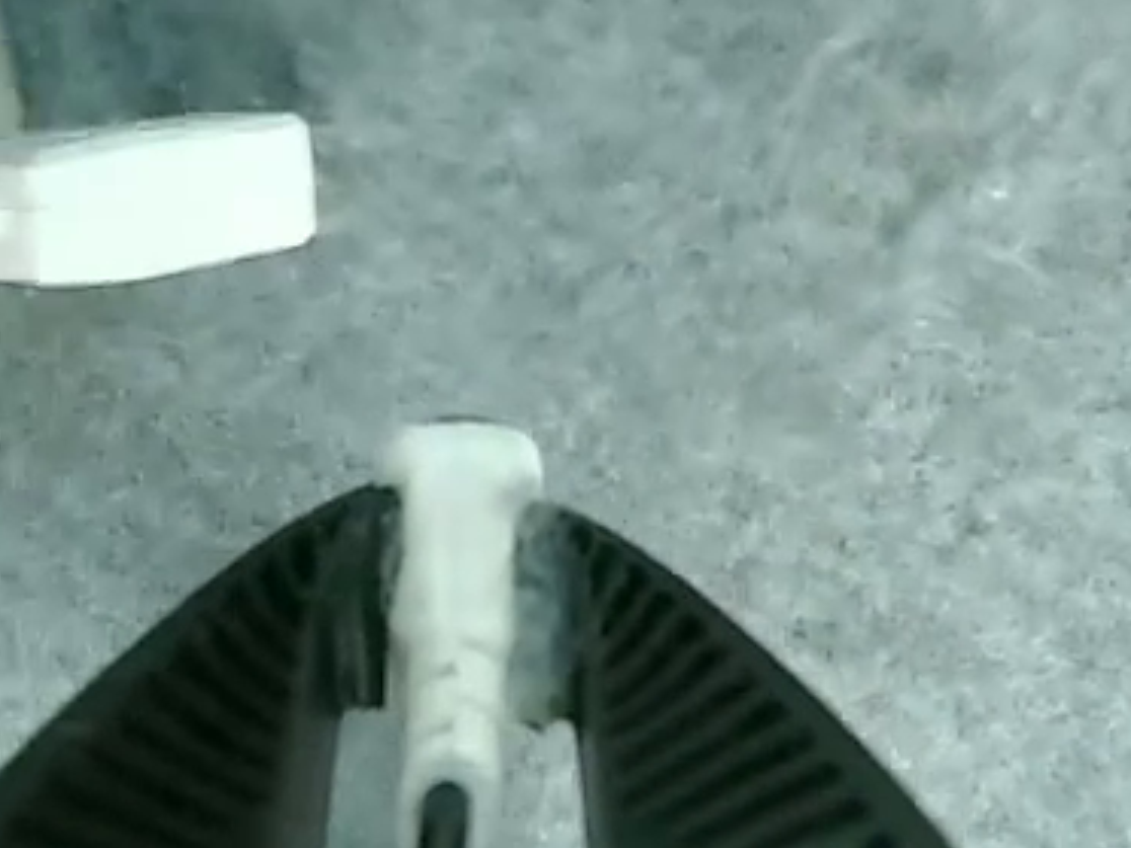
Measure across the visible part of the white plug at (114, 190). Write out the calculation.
Real size ≈ 2.2 cm
Edge pixels: (108, 129), (125, 280)
Size in the image = √((125 − 108)² + (280 − 129)²) = 152 px
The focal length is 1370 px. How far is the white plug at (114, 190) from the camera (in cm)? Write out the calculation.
Depth = focal length × real size ÷ size in the image = 1370 × 2.2 ÷ 152 = 19.8 cm
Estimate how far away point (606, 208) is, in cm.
23.1
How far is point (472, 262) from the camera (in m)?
0.233
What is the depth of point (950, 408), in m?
0.239
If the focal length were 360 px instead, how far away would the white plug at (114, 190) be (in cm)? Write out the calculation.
Depth = focal length × real size ÷ size in the image = 360 × 2.2 ÷ 152 = 5.2 cm
